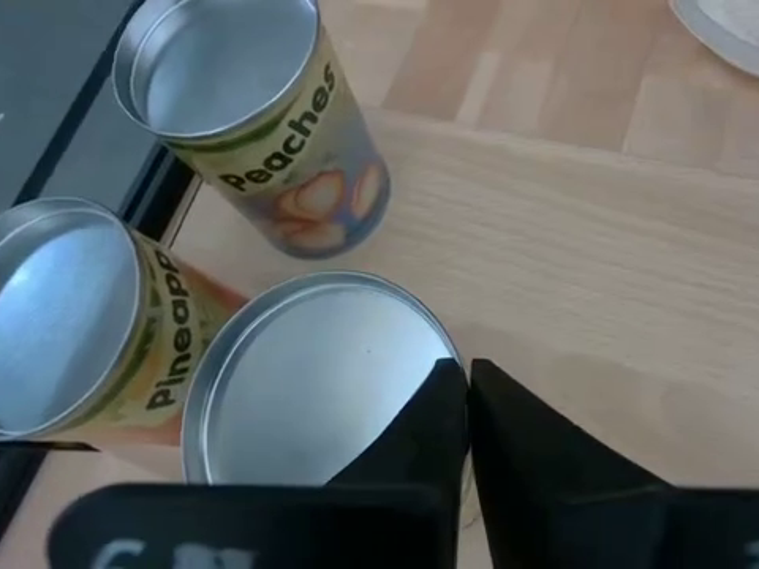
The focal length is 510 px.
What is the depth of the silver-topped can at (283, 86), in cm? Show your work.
True span ≈ 6.1 cm
Edge pixels: (204, 177), (328, 36)
Span in the image = sqrt((328 - 204)^2 + (177 - 36)^2) = 188 px
Distance = focal length * true span / span in the image = 510 * 6.1 / 188 = 16.5 cm
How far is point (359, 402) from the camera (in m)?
0.120
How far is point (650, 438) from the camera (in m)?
0.189
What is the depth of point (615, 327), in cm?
20.4
